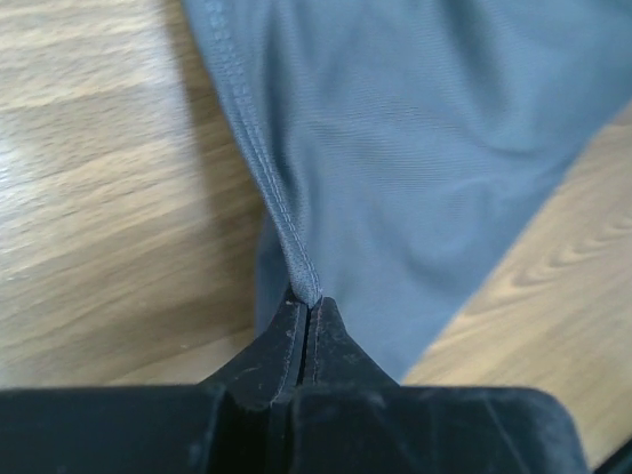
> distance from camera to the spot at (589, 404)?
around 29.8 centimetres
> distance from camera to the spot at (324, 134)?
around 16.8 centimetres
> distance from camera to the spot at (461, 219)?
around 20.8 centimetres
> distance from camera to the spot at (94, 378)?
around 15.1 centimetres
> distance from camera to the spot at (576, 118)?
around 22.9 centimetres
